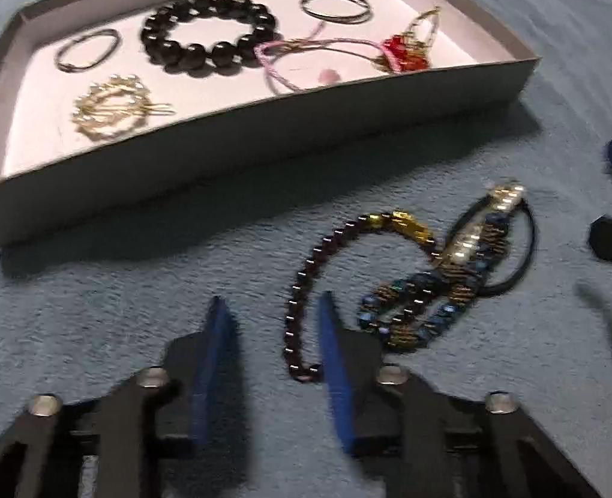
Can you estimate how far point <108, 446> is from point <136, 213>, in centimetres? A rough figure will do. 10 centimeters
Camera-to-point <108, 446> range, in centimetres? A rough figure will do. 6 centimeters
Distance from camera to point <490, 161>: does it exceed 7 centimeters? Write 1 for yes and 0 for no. 1
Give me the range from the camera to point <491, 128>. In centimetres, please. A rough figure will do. 18 centimeters
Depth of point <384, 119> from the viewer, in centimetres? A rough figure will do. 15 centimeters
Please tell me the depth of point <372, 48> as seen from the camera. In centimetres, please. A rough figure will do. 20 centimeters
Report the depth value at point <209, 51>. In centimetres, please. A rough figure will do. 17 centimeters
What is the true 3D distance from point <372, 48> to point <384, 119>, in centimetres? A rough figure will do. 8 centimeters
